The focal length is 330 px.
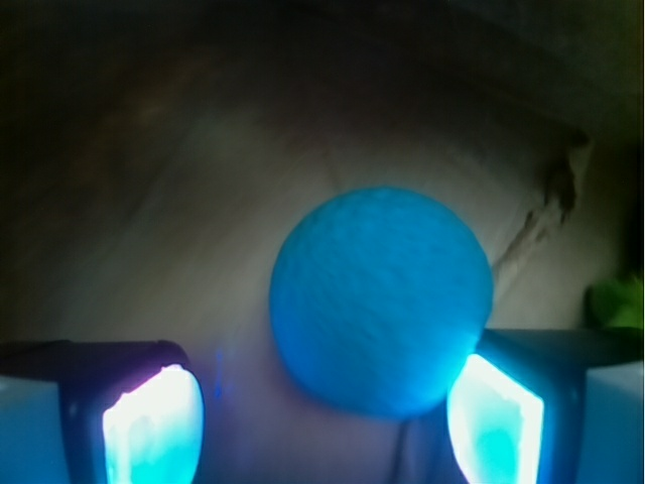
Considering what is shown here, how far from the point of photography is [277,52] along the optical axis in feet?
0.322

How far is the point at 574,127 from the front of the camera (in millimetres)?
92

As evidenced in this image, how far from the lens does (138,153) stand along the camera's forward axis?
92 mm

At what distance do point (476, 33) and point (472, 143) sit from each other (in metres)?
0.031

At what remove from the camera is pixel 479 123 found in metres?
0.095

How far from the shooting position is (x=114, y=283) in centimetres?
8.5

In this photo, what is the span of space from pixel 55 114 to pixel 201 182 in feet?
0.170

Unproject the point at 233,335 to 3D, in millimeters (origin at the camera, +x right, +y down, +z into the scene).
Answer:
(-19, 22, 84)

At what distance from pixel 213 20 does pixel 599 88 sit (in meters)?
0.117

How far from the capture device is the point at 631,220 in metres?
0.091

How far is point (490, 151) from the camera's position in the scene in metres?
0.093

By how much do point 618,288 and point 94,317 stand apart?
142 mm

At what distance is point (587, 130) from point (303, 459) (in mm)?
122

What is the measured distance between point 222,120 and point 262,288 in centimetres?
4.9

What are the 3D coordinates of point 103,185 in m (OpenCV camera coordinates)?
(-0.057, -0.017, 0.090)

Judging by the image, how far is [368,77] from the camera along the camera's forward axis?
9.7cm

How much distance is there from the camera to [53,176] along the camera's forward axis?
90 mm

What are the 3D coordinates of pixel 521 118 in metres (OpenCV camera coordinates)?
(0.063, -0.038, 0.094)
